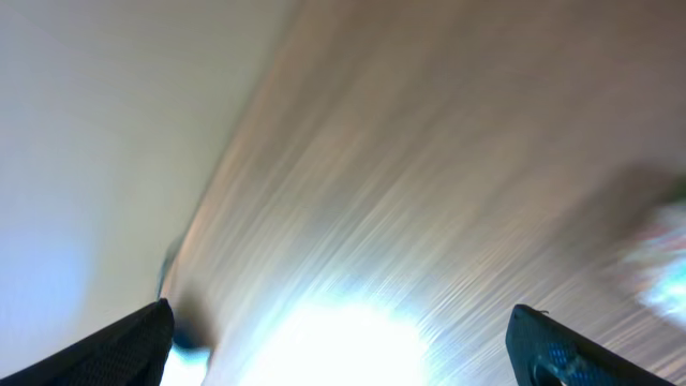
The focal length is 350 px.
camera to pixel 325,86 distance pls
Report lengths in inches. 16.8
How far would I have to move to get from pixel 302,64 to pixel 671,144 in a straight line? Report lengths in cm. 37.2
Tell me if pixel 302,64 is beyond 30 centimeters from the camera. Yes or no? Yes.
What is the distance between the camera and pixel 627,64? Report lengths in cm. 27.0
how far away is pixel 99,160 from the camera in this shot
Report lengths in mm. 410
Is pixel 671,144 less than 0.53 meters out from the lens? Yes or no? Yes.
